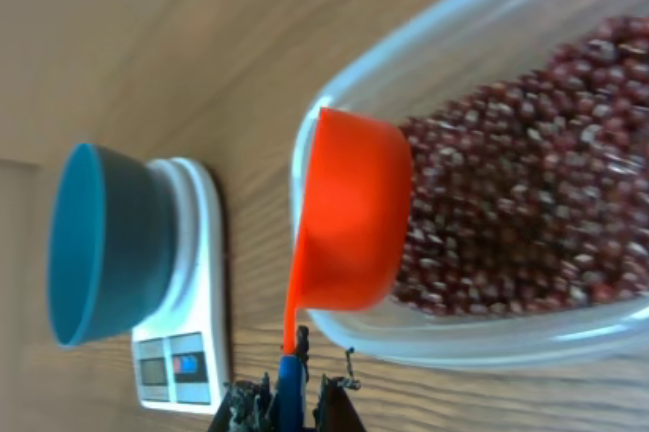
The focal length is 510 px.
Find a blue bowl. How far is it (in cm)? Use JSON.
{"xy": [114, 216], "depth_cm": 35.7}
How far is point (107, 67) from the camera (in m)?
0.72
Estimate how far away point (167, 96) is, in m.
0.56
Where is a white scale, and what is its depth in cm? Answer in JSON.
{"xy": [180, 336], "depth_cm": 42.4}
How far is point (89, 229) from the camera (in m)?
0.49
